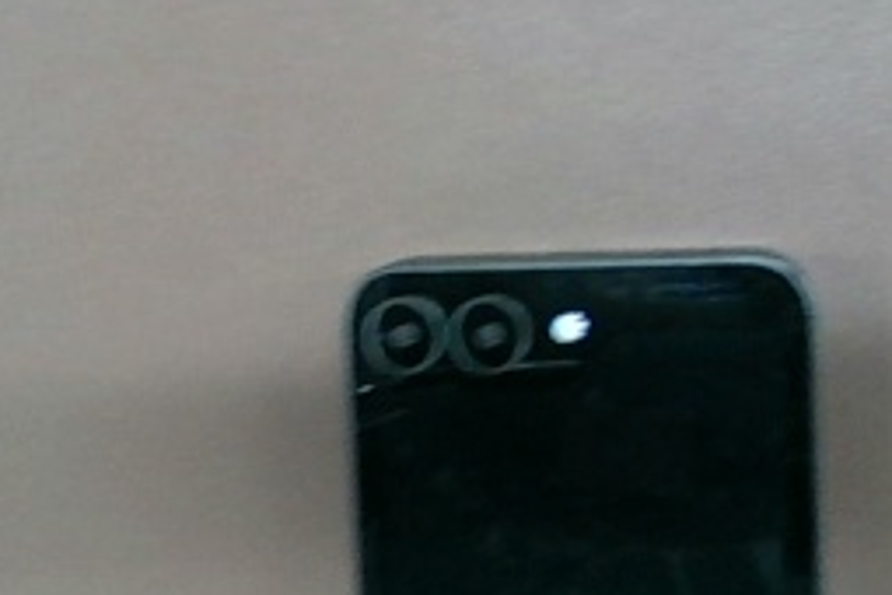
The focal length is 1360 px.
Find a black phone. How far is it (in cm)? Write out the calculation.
Pixel: (585, 428)
Edges: (356, 529), (815, 516)
Size in pixels = √((815 − 356)² + (529 − 516)²) = 459 px
Physical size ≈ 6.9 cm
Depth = focal length × physical size ÷ size in pixels = 1360 × 6.9 ÷ 459 = 20.4 cm
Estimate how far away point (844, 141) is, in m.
0.207
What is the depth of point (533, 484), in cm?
20.5
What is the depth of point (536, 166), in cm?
21.5
